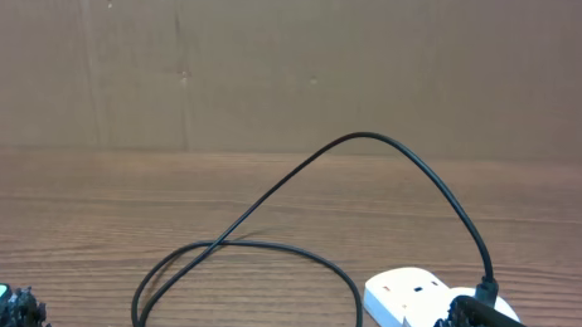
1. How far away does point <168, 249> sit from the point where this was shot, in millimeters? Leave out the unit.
409
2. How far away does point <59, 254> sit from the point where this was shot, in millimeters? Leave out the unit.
393
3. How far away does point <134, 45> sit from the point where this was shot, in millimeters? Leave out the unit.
577
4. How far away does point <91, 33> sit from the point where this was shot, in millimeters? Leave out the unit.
571
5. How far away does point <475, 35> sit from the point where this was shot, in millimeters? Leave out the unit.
564
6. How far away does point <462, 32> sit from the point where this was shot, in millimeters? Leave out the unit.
562
